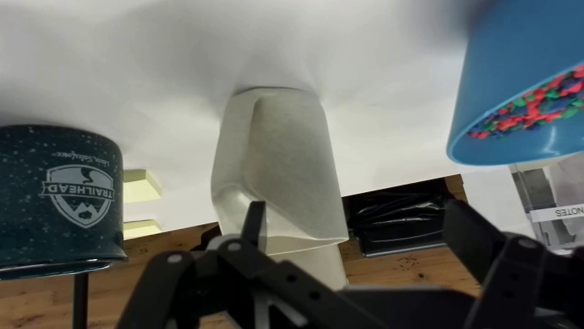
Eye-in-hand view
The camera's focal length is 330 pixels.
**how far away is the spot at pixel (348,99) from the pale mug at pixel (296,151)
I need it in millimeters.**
80 millimeters.

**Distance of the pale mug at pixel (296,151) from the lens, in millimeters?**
197 millimeters.

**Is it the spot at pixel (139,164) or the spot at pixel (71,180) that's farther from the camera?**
The spot at pixel (139,164).

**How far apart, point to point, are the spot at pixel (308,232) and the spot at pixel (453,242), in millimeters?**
72 millimeters.

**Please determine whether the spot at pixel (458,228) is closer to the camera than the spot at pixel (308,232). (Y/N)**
Y.

